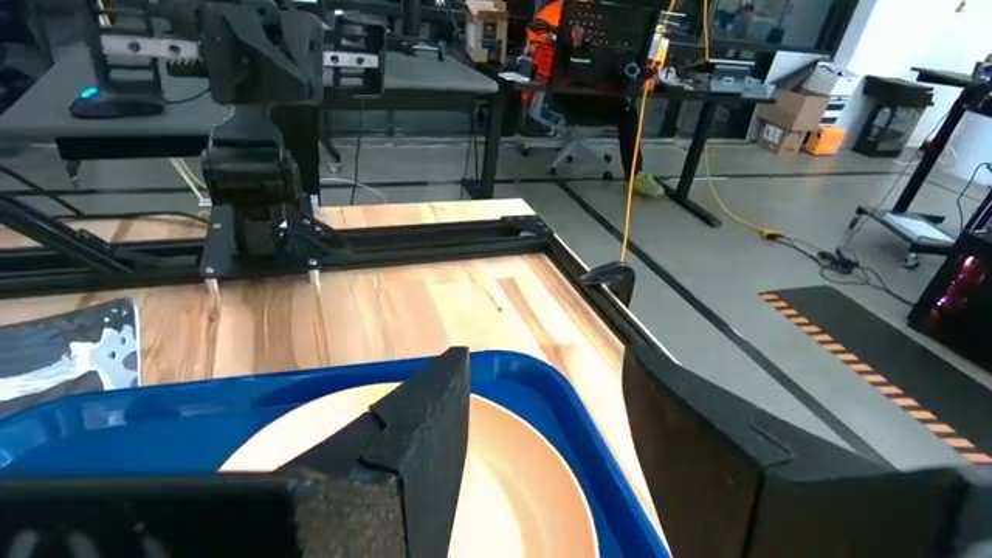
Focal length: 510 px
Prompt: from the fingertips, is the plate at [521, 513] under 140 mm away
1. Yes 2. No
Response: 2

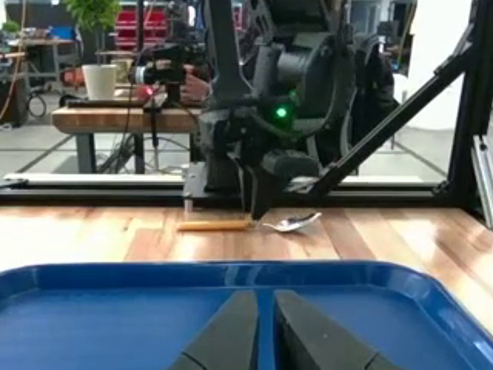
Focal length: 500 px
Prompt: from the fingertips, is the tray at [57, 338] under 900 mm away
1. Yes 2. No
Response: 1

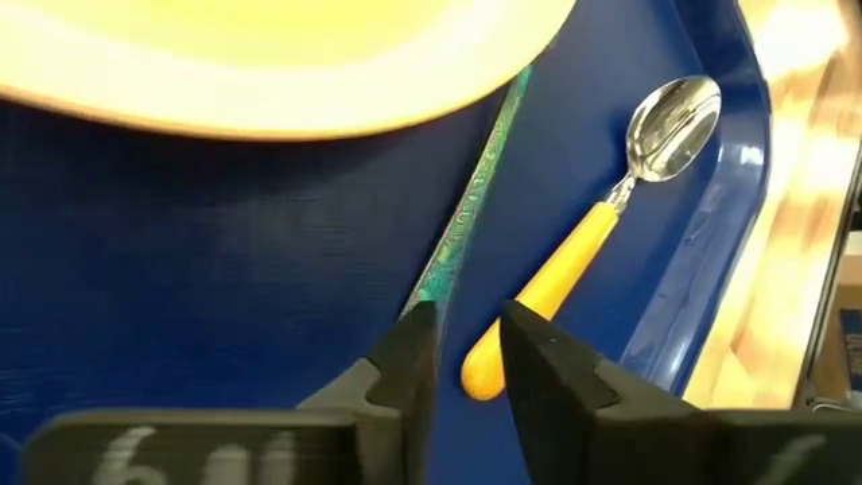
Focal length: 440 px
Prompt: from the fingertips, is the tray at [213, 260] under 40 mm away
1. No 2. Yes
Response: 1

